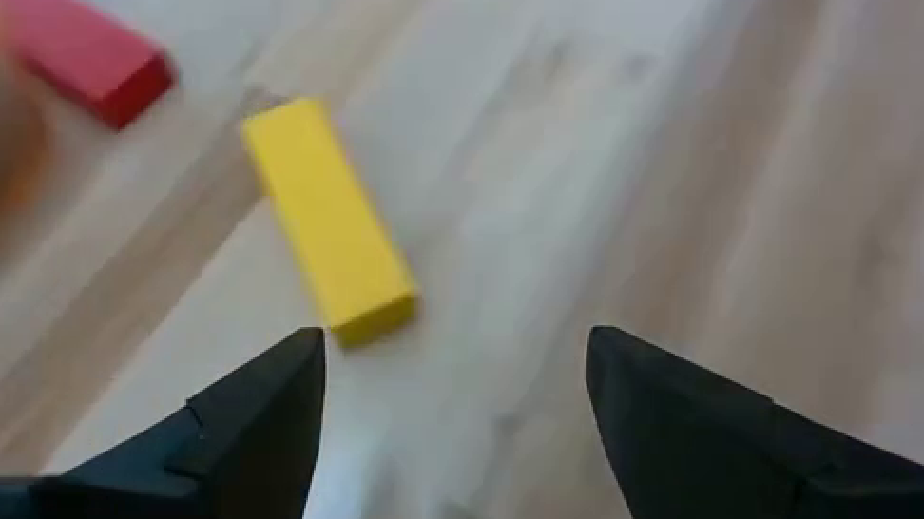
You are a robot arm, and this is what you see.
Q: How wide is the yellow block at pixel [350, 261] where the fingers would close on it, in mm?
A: About 24 mm
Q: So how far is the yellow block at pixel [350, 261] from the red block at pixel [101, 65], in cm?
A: About 11.4 cm
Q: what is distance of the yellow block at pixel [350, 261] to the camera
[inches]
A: About 6.4 in
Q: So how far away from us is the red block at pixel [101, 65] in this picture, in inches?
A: About 8.0 in
